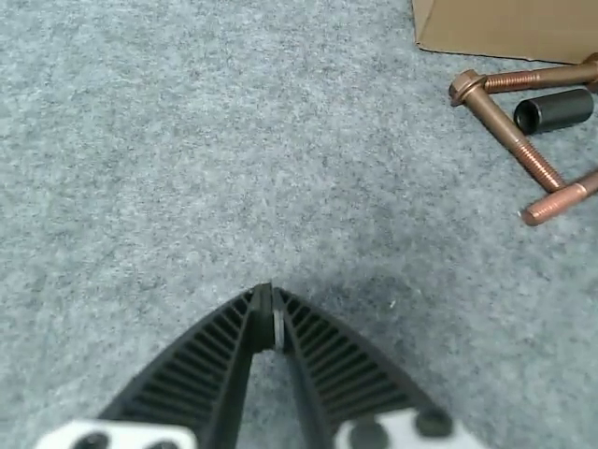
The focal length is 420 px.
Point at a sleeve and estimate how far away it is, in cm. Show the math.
Location: (553, 109)
Endpoints: (550, 95), (558, 129)
Size in the image = √((558 − 550)² + (129 − 95)²) = 35 px
Physical size ≈ 1.8 cm
Depth = focal length × physical size ÷ size in the image = 420 × 1.8 ÷ 35 = 21.6 cm
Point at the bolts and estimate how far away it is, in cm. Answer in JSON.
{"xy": [509, 131], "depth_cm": 21.1}
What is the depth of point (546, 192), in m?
0.21
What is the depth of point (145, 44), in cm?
23.0
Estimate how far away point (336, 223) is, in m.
0.19
